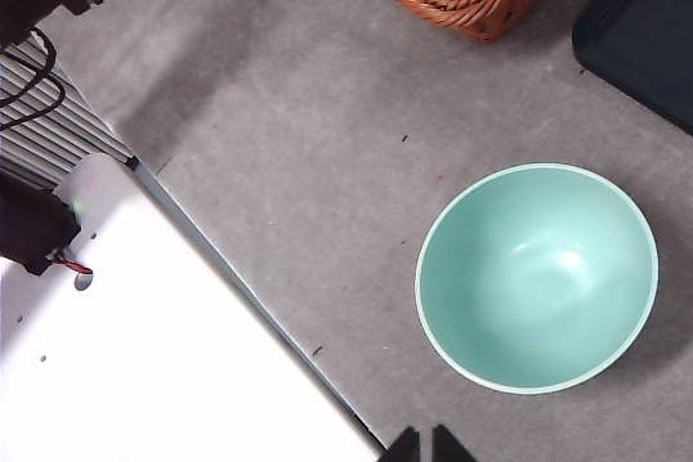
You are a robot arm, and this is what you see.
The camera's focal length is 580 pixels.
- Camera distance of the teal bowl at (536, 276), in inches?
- The distance from the camera to the teal bowl at (536, 276) is 13.2 inches.
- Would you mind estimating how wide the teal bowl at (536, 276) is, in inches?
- A grasp on the teal bowl at (536, 276) requires a jaw opening of about 4.6 inches.
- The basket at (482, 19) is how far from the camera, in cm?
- The camera is separated from the basket at (482, 19) by 35.3 centimeters.
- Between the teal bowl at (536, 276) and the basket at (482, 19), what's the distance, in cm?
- The real-world distance between the teal bowl at (536, 276) and the basket at (482, 19) is approximately 16.0 centimeters.
